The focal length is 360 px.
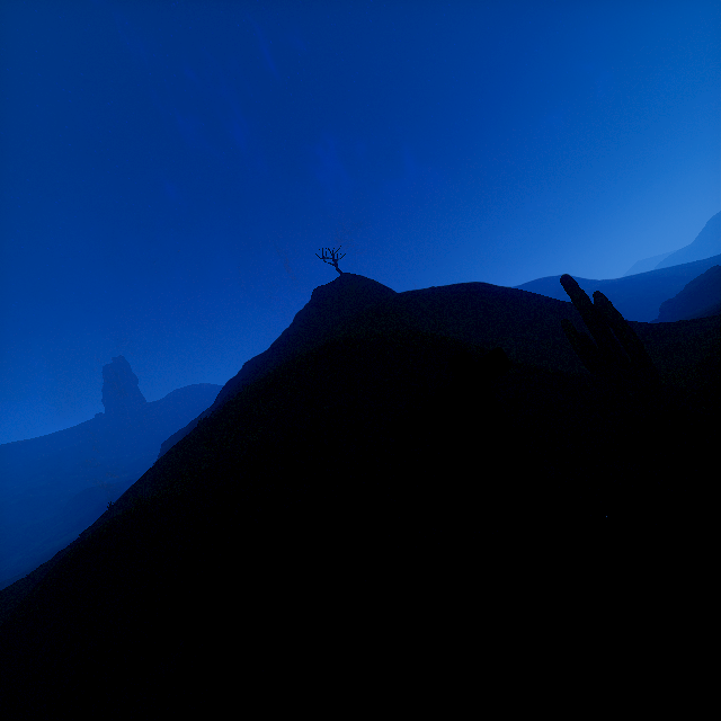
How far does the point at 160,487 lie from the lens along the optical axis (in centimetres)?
1680

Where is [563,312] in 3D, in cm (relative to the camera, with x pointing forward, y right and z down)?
(2653, 1497, -352)

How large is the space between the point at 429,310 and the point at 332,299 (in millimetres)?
13162

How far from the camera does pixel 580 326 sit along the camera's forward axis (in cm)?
2448

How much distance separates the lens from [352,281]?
3684 cm

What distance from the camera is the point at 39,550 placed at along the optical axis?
7262 cm

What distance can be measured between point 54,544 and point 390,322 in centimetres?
9143

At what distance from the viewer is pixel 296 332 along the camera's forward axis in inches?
1446

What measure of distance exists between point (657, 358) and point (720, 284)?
6325 cm

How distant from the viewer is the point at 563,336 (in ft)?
77.3

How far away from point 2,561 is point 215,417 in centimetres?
9417

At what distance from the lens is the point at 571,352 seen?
21.3 m

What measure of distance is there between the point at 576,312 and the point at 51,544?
100933 mm

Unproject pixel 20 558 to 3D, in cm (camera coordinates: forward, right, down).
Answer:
(7200, -6784, 3949)

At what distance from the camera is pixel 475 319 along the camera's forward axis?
28109 mm

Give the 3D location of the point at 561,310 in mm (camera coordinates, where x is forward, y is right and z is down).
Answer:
(26922, 15017, -3744)

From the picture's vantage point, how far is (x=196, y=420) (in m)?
58.5
